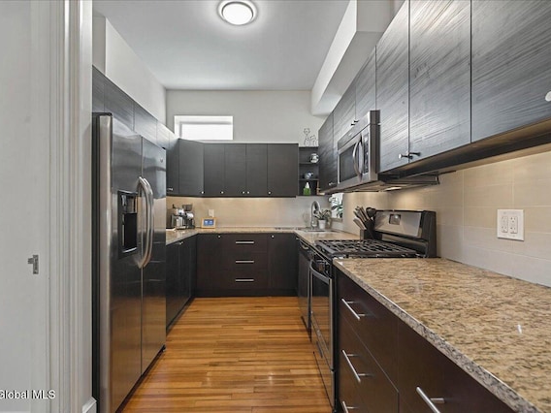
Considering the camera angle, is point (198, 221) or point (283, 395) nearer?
point (283, 395)

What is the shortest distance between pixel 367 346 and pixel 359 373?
0.64ft

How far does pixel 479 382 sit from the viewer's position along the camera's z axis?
61 centimetres

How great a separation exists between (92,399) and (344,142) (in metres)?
2.36

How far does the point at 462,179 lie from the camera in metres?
1.70

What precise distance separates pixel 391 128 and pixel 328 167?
72.9 inches

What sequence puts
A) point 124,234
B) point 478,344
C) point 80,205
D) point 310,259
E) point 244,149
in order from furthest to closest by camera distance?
point 244,149
point 310,259
point 124,234
point 80,205
point 478,344

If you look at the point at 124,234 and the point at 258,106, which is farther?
the point at 258,106

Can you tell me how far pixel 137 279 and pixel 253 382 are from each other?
40.9 inches

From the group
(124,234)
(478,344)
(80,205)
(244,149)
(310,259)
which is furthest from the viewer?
(244,149)

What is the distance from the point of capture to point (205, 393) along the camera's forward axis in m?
2.12

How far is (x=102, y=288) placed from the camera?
1790 mm

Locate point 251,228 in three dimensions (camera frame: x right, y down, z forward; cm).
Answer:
(-35, 32, 489)

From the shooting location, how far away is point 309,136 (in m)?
5.05

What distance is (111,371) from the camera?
5.94 feet

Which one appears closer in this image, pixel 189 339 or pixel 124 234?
pixel 124 234

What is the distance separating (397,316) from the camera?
1.02m

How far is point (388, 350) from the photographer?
112 centimetres

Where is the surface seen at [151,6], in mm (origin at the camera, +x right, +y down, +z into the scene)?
(-1078, -1743, 2888)

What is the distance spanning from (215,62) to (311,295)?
293cm

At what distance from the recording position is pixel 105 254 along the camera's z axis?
1.79 m

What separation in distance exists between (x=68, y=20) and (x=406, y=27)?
1608mm

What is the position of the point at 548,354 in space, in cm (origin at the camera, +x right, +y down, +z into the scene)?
(53, 28, 66)
